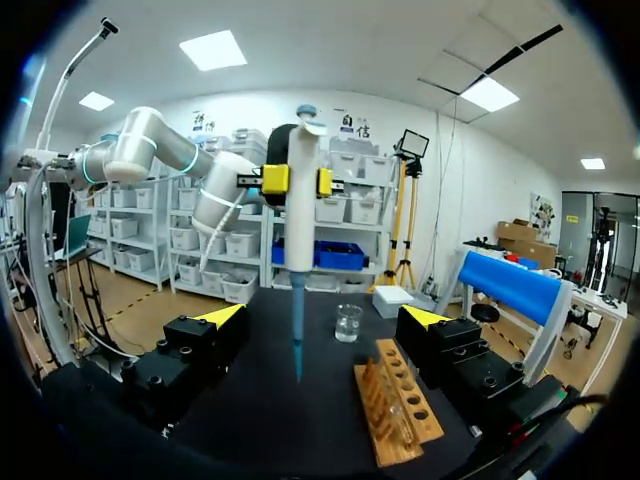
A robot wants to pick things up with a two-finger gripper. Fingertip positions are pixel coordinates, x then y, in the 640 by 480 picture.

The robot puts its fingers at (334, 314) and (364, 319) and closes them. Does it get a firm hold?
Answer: Yes

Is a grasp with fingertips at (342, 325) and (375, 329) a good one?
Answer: No

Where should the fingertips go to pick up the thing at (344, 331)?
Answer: [[332, 317], [364, 321]]

